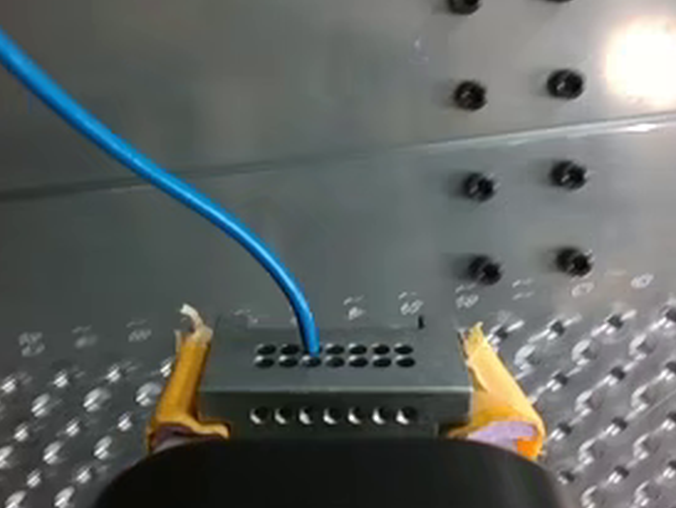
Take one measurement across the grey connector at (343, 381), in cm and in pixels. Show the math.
True size ≈ 4.0 cm
Endpoints: (205, 374), (469, 388)
Size in pixels = √((469 − 205)² + (388 − 374)²) = 264 px
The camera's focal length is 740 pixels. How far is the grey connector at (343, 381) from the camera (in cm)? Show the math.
Depth = focal length × true size ÷ size in pixels = 740 × 4.0 ÷ 264 = 11.2 cm
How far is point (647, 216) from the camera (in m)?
0.25
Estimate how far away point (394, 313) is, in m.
0.27
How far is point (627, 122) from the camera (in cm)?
24.6
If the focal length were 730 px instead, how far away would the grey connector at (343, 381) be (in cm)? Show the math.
Depth = focal length × true size ÷ size in pixels = 730 × 4.0 ÷ 264 = 11.1 cm
